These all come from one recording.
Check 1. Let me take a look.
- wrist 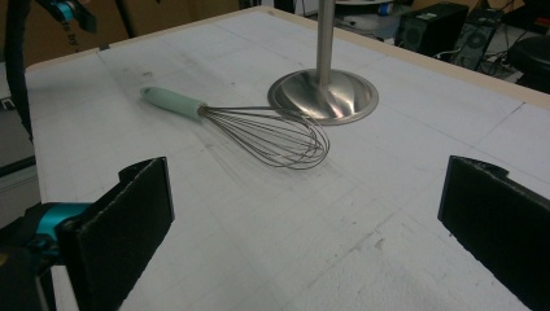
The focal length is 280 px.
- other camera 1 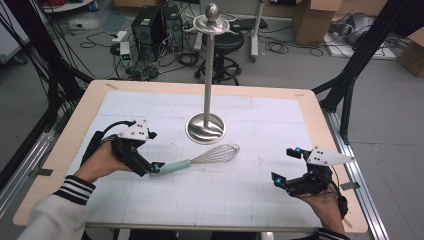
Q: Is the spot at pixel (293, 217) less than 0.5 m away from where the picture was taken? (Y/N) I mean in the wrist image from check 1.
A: Y
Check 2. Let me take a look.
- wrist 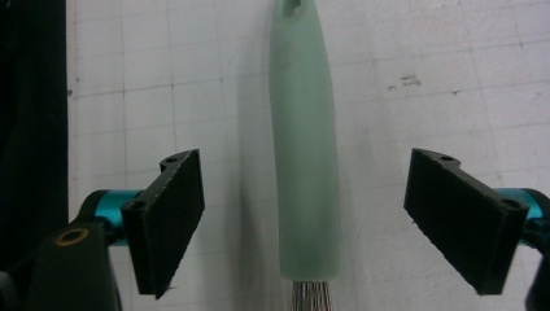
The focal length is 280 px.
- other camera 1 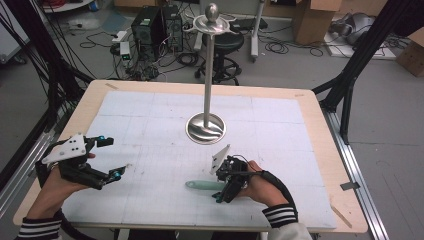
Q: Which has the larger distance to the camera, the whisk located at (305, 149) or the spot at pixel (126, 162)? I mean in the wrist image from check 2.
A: The spot at pixel (126, 162)
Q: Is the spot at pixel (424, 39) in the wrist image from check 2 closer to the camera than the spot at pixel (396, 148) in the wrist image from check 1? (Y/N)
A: Y
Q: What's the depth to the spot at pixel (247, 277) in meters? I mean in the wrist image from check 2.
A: ~0.120 m
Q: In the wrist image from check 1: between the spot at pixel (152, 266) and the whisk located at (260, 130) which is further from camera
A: The whisk located at (260, 130)
